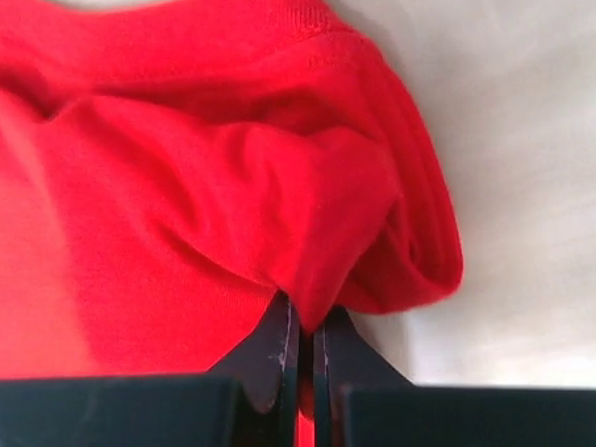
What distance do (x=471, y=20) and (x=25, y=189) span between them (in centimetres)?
14.4

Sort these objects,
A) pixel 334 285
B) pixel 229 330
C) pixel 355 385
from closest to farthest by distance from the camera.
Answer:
pixel 355 385 → pixel 334 285 → pixel 229 330

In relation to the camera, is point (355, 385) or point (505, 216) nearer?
point (355, 385)

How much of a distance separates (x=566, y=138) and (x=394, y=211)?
44 mm

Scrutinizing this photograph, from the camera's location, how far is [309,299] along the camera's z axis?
0.12 m

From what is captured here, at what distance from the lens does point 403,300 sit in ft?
0.45

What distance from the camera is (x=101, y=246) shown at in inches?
6.38

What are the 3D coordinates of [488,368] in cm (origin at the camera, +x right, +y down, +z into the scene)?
(5.6, 4.2, 14.6)

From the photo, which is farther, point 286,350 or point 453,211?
point 453,211

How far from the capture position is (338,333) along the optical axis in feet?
0.35

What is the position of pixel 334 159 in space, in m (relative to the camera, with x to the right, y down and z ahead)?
(0.009, -0.015, 0.124)

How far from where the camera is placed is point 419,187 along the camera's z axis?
0.13m

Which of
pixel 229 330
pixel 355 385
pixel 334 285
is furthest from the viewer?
pixel 229 330

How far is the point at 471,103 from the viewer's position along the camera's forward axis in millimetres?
126

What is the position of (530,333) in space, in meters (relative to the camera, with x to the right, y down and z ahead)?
(0.064, 0.030, 0.137)

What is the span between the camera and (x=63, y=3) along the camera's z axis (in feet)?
0.56

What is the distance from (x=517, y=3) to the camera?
0.379 feet

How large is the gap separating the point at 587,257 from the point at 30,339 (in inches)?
7.43

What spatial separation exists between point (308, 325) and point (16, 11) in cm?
13.1

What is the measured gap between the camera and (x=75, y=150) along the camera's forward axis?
0.15 m

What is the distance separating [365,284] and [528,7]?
0.08m

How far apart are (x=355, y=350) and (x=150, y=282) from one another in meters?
0.09
